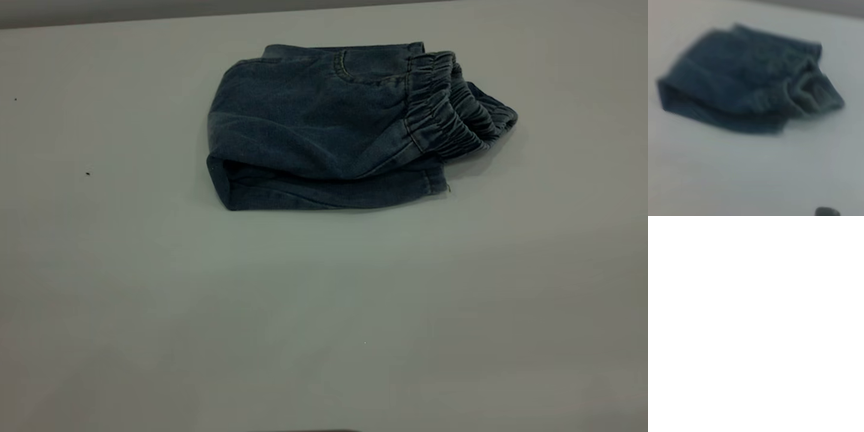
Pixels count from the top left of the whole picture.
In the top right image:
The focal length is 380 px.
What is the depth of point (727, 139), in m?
0.61
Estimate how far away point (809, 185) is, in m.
0.55
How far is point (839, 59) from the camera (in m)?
0.73
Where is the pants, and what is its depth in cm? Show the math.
Position in the image: (737, 81)
Opposite edges: (675, 63), (844, 103)
Span in the image = √((844 - 675)² + (103 - 63)²) = 174 px
Real span ≈ 30.7 cm
Depth = focal length × real span / span in the image = 380 × 30.7 / 174 = 67.0 cm
